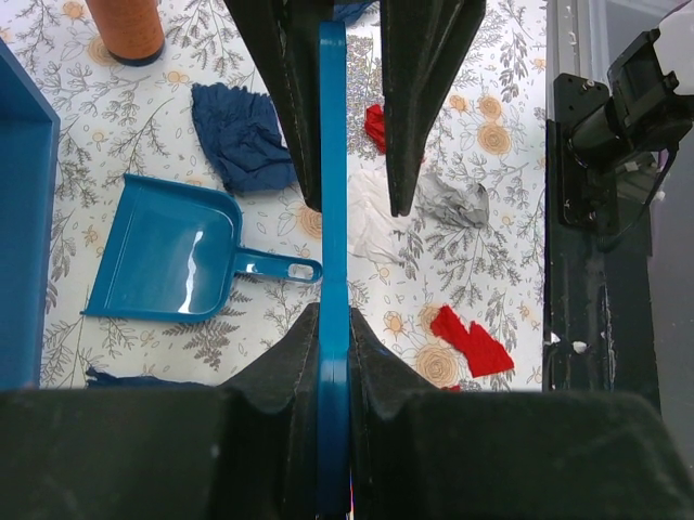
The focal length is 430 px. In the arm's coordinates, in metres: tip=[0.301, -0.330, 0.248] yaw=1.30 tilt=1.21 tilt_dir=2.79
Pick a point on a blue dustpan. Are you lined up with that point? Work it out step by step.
Blue dustpan: at (175, 255)
Where the gripper would land if lowered vertically: (286, 368)
Offset right in the image ≈ -0.099 m
Offset up in the image ≈ 0.092 m
Image right, in the arm's axes = (cos(yaw), sin(yaw)) = (cos(1.30), sin(1.30)) = (0.267, 0.964)
Image up, in the arm's axes = (-sin(yaw), cos(yaw)) = (-0.964, 0.267)
Move = offset right · image right + offset up · image up = -0.099 · (0.267, 0.964) + 0.092 · (-0.964, 0.267) = (-0.115, -0.071) m
New position = tip + move = (0.301, -0.330) + (-0.115, -0.071) = (0.186, -0.401) m
Length of the move = √((-0.115)² + (-0.071)²) = 0.135 m
Lined up (within 0.02 m)? 0.135 ≥ 0.02, so no
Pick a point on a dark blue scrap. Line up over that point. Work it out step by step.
Dark blue scrap: at (234, 119)
Where the gripper would land if lowered vertically: (286, 368)
Offset right in the image ≈ -0.060 m
Offset up in the image ≈ 0.230 m
Image right, in the arm's axes = (cos(yaw), sin(yaw)) = (cos(1.30), sin(1.30)) = (0.267, 0.964)
Image up, in the arm's axes = (-sin(yaw), cos(yaw)) = (-0.964, 0.267)
Move = offset right · image right + offset up · image up = -0.060 · (0.267, 0.964) + 0.230 · (-0.964, 0.267) = (-0.238, 0.004) m
New position = tip + move = (0.301, -0.330) + (-0.238, 0.004) = (0.063, -0.326) m
Length of the move = √((-0.238)² + 0.004²) = 0.238 m
Lined up before the move (within 0.02 m)? 0.238 ≥ 0.02, so no
